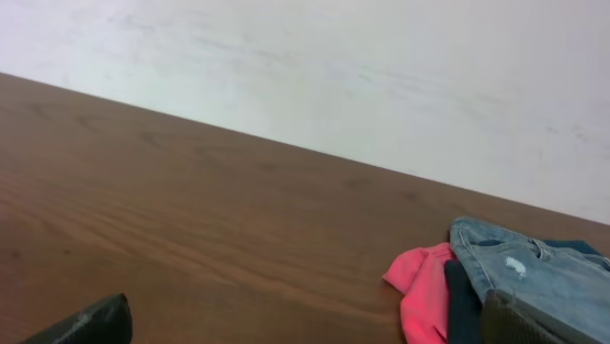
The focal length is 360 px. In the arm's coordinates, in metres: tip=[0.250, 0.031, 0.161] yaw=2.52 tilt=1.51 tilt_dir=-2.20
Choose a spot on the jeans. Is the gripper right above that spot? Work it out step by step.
Jeans: pixel (553, 281)
Spot straight below the gripper: below the image
Error right in the image ~ 0.260 m
Error up in the image ~ 0.191 m
Image right, in the arm's axes = (cos(yaw), sin(yaw)) = (cos(2.52), sin(2.52)) = (-0.813, 0.582)
Image up, in the arm's axes = (-sin(yaw), cos(yaw)) = (-0.582, -0.813)
Move = error right * image right + error up * image up = 0.260 * (-0.813, 0.582) + 0.191 * (-0.582, -0.813) = (-0.323, -0.004) m
Target = tip + move = (0.250, 0.031) + (-0.323, -0.004) = (-0.073, 0.027) m
Distance to move = sqrt((-0.323)**2 + (-0.004)**2) = 0.323 m
Lined up (within 0.02 m)? 0.323 >= 0.02, so no
